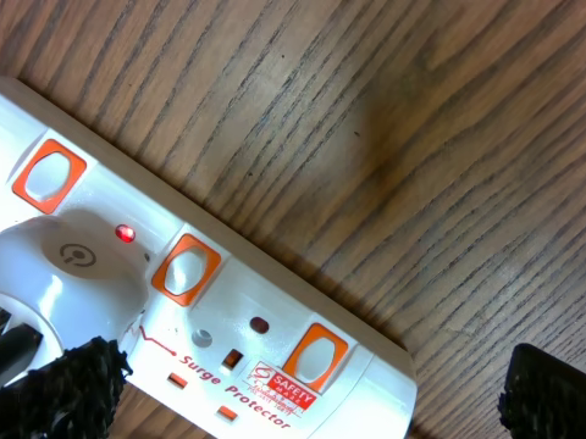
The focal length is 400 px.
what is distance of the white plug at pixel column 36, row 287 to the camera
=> 4.2 in
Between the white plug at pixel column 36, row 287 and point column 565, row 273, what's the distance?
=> 6.8 in
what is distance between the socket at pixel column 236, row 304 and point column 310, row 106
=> 2.9 in
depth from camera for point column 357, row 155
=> 5.5 in
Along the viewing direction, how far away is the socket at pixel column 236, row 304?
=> 5.5 in
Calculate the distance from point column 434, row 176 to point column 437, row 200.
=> 0.4 in
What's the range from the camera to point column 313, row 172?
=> 5.7 in
